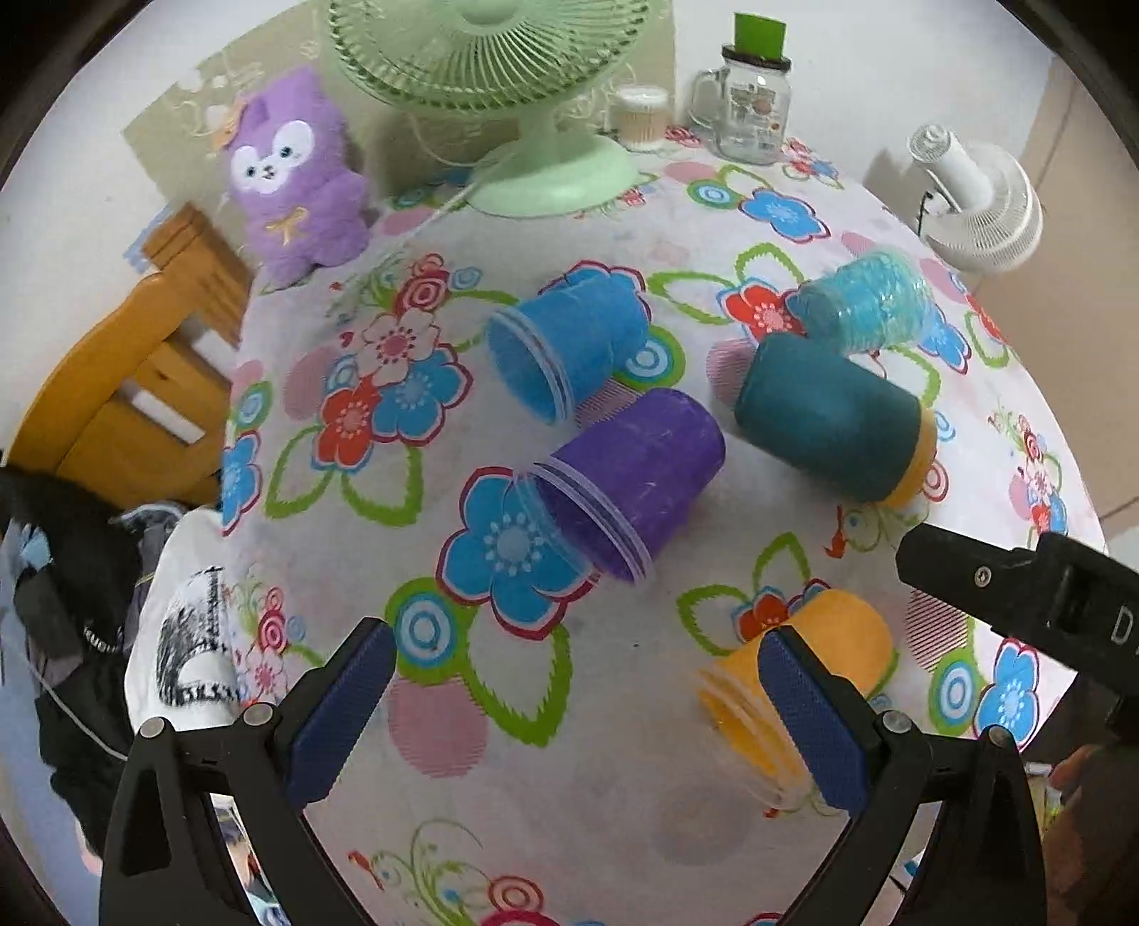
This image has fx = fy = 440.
1. Seen by the camera, which item is not farther left, the purple plush or the blue cup at (555, 348)?
The blue cup
2. Would the purple plush lead if the purple cup at (611, 496) and the purple plush got reeled in toward the camera together?
No
3. Which way would a fan aimed from the purple plush at the blue cup at (555, 348) push the air, right or left as seen by the camera?
Right
4. Would the purple plush need a longer hook than the purple cup at (611, 496) to pull it in to the camera?
Yes
